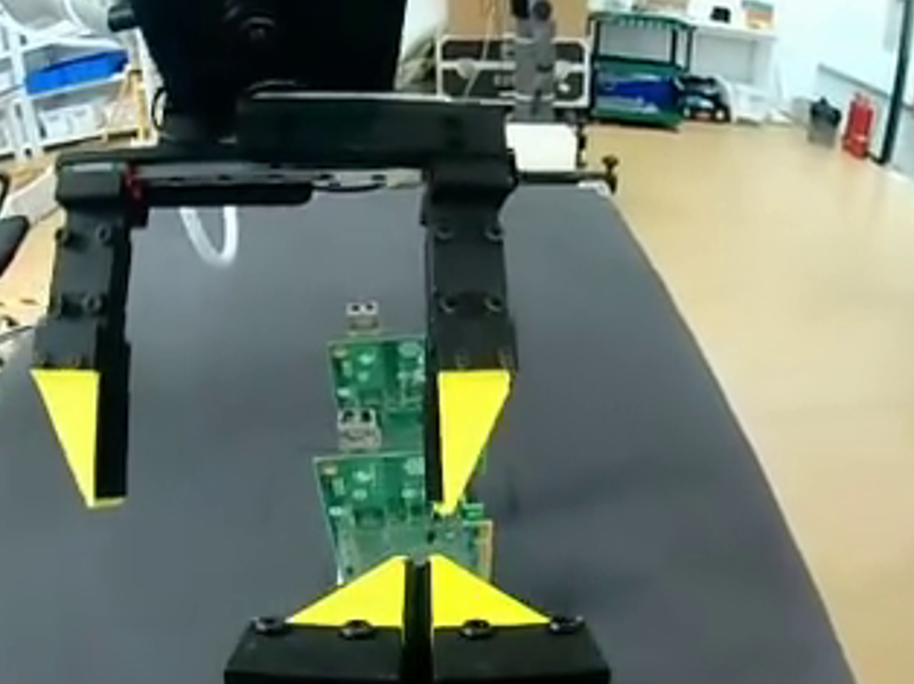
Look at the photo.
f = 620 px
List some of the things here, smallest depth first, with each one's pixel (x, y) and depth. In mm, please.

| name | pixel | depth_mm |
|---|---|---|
| green circuit board | [376, 507] | 241 |
| red fire extinguisher | [860, 114] | 3279 |

